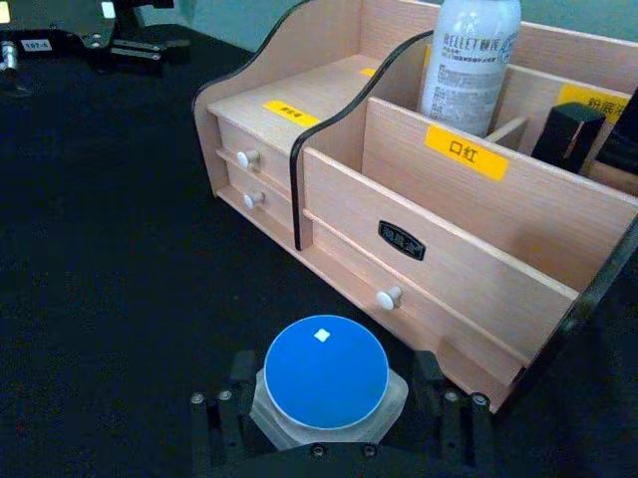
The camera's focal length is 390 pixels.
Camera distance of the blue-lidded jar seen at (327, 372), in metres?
About 0.165 metres
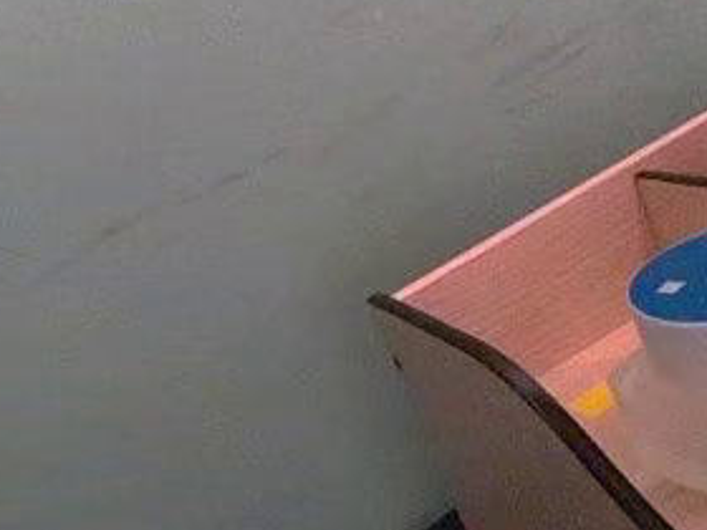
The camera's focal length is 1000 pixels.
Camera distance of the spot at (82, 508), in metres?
About 0.413 metres
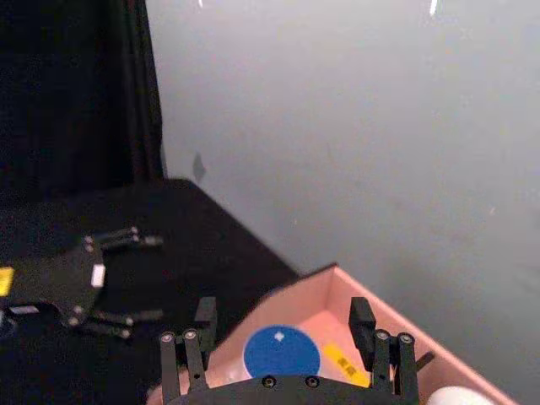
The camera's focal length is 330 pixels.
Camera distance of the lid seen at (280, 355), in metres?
About 0.225 metres
